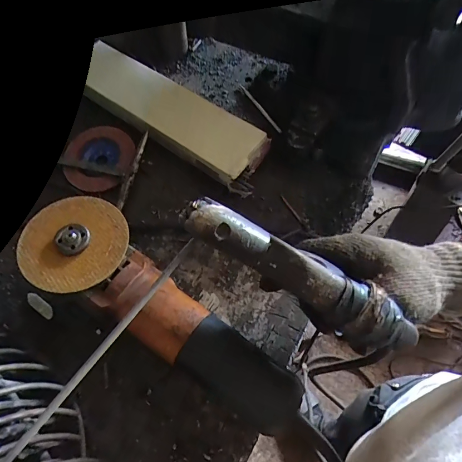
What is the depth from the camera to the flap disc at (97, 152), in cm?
44.7
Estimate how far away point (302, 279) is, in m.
0.197
